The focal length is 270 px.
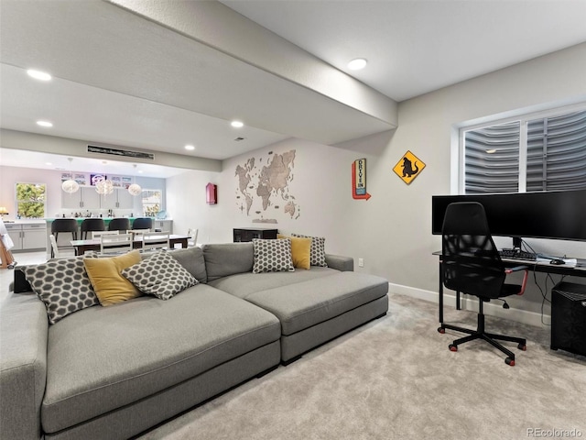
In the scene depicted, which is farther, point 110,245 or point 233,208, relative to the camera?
point 233,208

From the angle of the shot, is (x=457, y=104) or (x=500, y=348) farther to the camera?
(x=457, y=104)

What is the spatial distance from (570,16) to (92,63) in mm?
3608

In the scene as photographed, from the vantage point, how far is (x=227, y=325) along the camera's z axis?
5.56ft

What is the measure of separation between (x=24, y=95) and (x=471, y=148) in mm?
5332

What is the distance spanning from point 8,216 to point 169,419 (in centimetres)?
949

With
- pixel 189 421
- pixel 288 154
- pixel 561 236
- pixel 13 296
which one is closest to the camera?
pixel 189 421

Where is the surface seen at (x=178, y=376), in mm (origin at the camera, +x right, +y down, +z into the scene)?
(-599, 814, 1399)

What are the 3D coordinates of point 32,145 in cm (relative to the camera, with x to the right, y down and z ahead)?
(-442, -127, 455)

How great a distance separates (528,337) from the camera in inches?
94.3

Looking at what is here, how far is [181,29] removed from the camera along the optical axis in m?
1.69

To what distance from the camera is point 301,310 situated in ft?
6.69

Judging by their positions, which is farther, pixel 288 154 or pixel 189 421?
pixel 288 154

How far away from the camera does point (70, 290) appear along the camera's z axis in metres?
1.91

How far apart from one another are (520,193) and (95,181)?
10.5 metres

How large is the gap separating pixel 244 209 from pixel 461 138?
4.47 m

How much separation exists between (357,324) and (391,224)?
1638 millimetres

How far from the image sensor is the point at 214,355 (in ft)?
5.08

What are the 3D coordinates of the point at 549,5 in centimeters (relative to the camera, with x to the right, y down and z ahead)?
(182, -152, 190)

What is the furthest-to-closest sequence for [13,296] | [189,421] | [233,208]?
[233,208], [13,296], [189,421]

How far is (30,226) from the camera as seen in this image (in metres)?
7.27

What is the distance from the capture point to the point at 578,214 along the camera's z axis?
2.20m

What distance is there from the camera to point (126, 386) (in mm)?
1229
